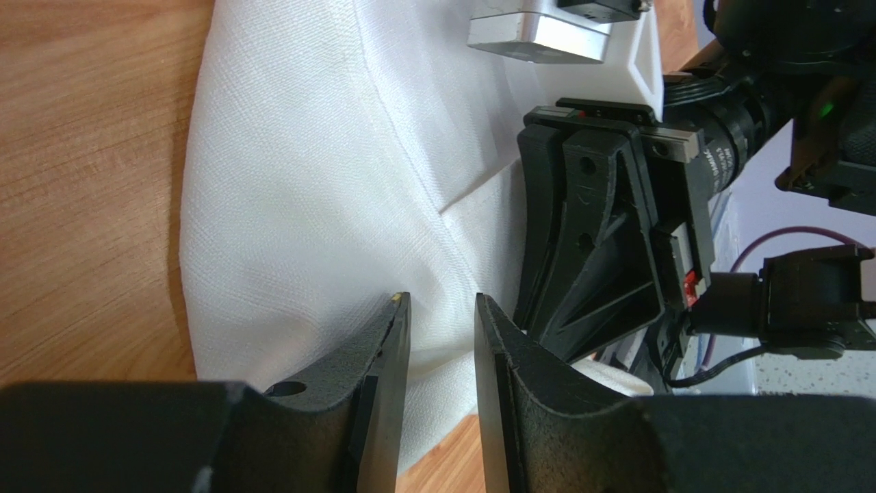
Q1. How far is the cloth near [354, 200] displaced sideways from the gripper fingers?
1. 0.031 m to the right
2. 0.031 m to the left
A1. 2

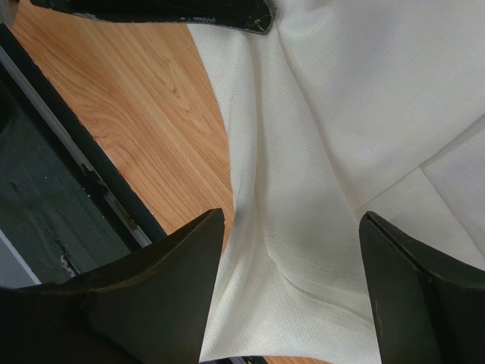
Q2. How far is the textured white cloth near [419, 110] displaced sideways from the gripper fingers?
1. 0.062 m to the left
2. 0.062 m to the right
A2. 2

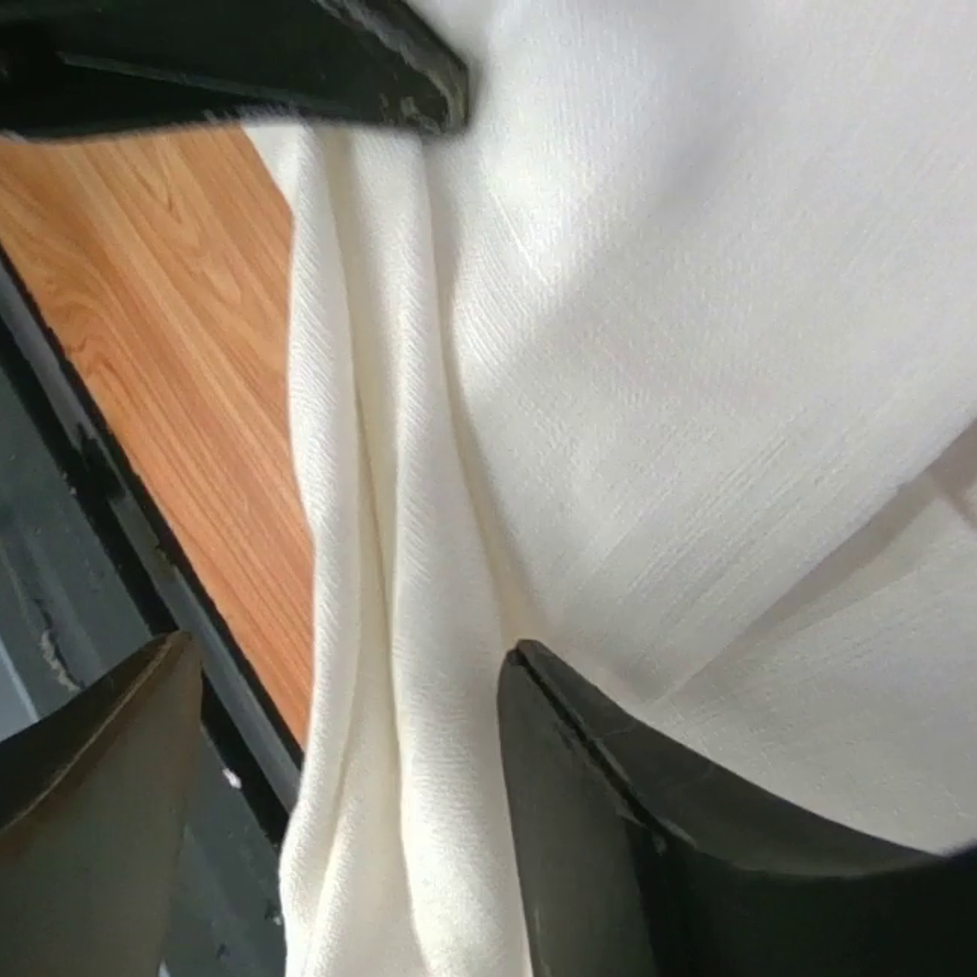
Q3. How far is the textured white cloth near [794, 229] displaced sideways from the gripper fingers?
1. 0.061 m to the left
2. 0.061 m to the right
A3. 2

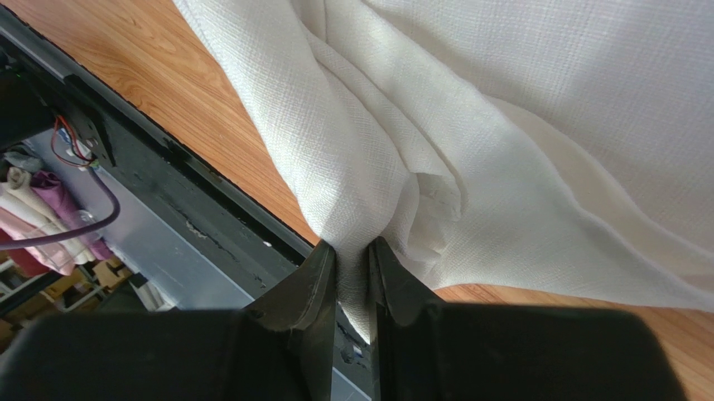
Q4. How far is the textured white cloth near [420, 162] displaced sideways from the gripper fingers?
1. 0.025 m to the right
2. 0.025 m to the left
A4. 1

